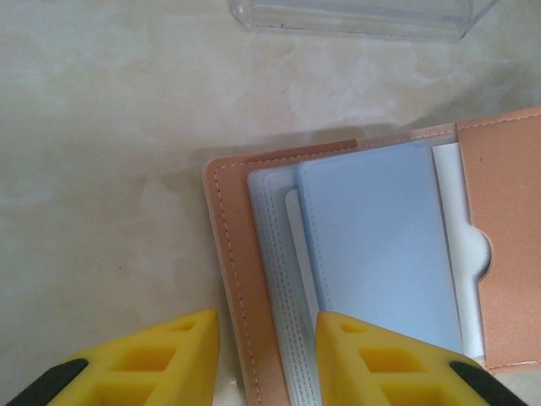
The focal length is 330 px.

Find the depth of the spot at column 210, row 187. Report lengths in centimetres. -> I'd estimate 9.8 centimetres.
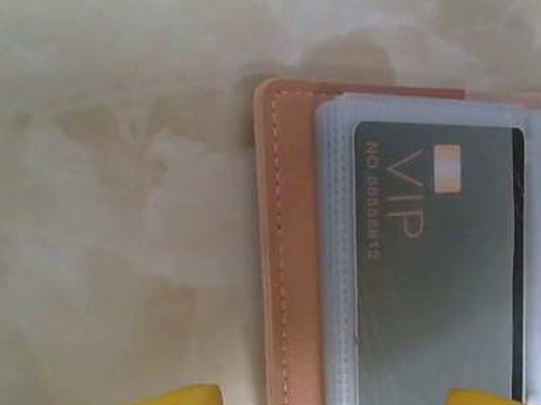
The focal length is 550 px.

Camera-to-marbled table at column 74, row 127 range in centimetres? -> That's 10.5 centimetres.
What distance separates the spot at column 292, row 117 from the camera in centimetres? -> Somewhere near 11.7 centimetres.
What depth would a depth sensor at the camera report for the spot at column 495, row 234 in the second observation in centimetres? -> Estimated at 13.0 centimetres.
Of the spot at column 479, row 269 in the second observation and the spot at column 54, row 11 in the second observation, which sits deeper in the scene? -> The spot at column 479, row 269 in the second observation lies farther out.
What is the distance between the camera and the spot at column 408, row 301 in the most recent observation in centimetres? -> Estimated at 12.0 centimetres.
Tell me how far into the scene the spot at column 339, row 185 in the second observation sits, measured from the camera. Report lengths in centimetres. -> The depth is 11.4 centimetres.
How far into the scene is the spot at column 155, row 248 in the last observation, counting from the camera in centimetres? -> Roughly 11.1 centimetres from the viewpoint.
